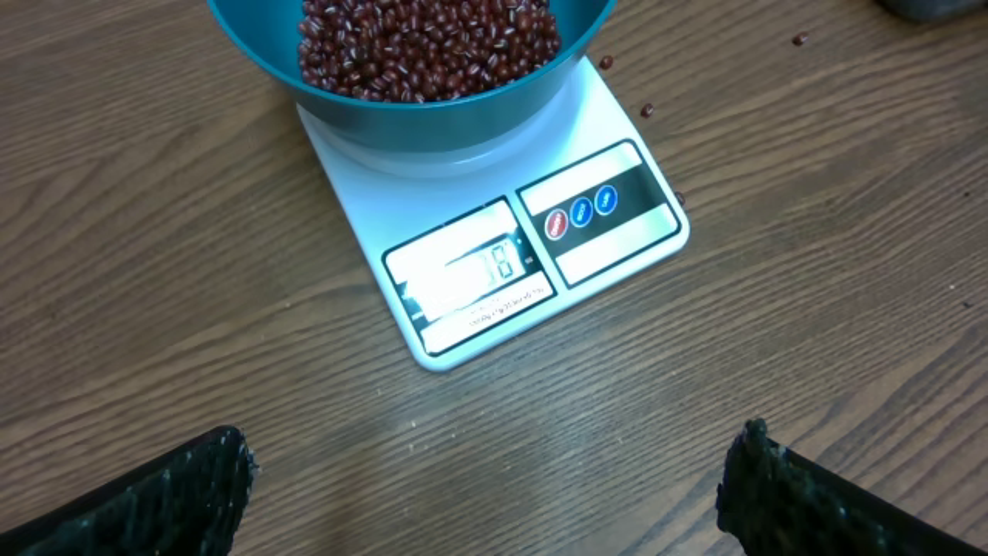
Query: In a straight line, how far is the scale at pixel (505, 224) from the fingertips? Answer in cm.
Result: Roughly 16.2 cm.
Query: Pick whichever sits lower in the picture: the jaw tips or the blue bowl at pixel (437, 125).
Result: The jaw tips are lower in the picture.
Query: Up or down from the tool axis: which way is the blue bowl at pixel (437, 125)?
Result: In gripper coordinates, pointing straight at the blue bowl at pixel (437, 125) requires the gripper to move up.
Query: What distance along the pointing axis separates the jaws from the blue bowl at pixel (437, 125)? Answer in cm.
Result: 12.1 cm along the approach axis.
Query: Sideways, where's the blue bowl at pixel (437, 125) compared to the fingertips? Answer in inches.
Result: Roughly 0.8 in left for the blue bowl at pixel (437, 125).
